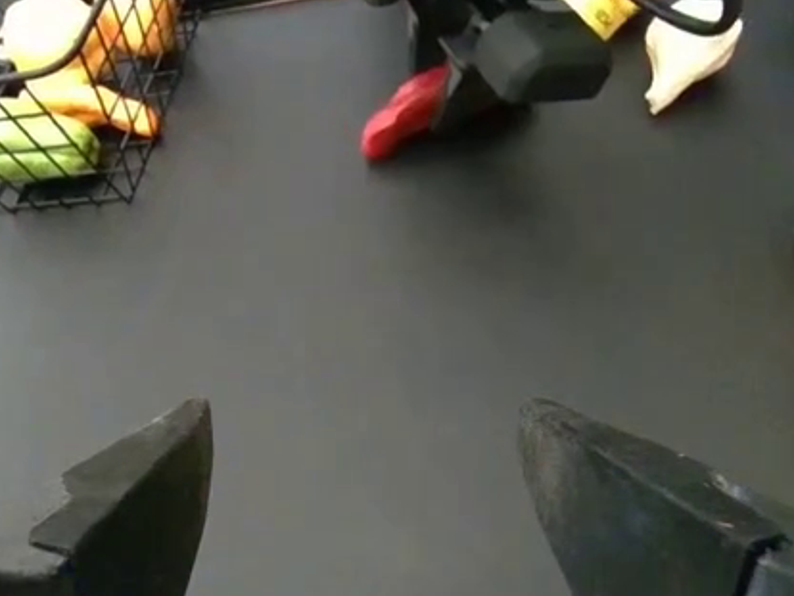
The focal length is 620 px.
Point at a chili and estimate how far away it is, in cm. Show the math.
Position in the image: (405, 114)
Endpoints: (391, 98), (425, 132)
Apparent size = √((425 - 391)² + (132 - 98)²) = 48 px
Real size ≈ 3.0 cm
Depth = focal length · real size / apparent size = 620 · 3.0 / 48 = 38.8 cm
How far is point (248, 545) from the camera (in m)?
0.286
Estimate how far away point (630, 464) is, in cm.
7.7
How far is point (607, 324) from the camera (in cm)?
30.4
